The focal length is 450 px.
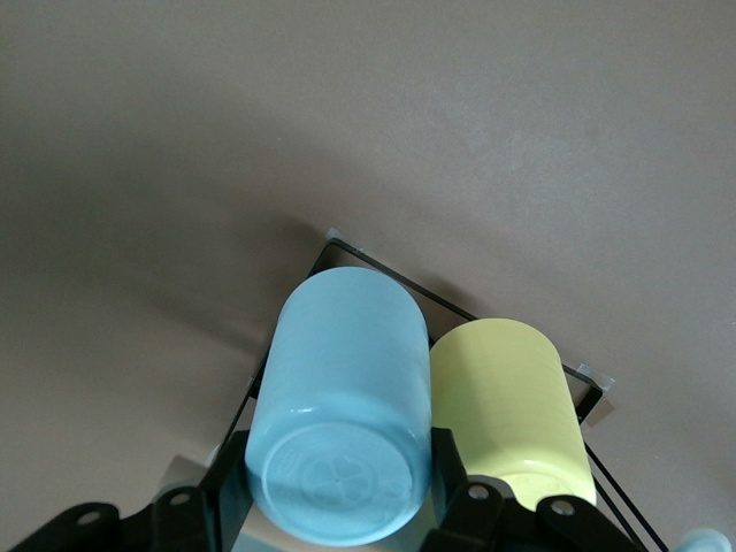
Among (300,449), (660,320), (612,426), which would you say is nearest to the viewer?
(300,449)

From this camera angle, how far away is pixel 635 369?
1.090ft

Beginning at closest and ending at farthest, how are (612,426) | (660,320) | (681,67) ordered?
(681,67), (660,320), (612,426)

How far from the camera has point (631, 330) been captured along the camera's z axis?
32.3 cm

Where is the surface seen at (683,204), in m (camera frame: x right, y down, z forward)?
(0.210, -0.052, 0.298)

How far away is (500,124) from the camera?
283 mm

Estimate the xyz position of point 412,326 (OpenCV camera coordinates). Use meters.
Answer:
(0.016, 0.018, 0.181)

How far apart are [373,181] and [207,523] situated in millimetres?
224

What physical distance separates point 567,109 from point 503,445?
0.708 feet

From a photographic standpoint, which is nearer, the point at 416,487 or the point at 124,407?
the point at 416,487

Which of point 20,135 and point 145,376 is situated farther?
point 145,376

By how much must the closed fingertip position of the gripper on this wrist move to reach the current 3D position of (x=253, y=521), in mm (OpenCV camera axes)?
(-49, 59, 59)

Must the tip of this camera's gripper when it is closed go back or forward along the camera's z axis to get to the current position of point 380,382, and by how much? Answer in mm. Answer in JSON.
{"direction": "back", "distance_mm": 27}

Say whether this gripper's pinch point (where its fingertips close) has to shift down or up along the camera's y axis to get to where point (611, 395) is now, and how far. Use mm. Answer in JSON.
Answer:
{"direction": "down", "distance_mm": 25}

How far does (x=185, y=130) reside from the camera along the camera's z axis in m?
0.28

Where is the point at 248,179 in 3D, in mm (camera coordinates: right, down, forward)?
(-80, -66, 292)

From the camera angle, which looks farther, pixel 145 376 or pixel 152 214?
pixel 145 376

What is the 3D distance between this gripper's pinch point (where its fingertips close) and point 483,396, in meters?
0.07

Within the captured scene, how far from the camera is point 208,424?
1.124 ft

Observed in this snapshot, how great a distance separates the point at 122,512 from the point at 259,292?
0.746 feet

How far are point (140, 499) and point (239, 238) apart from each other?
237mm

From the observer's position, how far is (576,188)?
0.966 feet

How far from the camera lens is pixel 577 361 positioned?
1.084 ft

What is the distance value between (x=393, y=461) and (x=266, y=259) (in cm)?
20.6

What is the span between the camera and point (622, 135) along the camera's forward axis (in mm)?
285

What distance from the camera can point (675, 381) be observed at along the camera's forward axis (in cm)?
33.5

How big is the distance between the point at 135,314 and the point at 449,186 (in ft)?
0.78
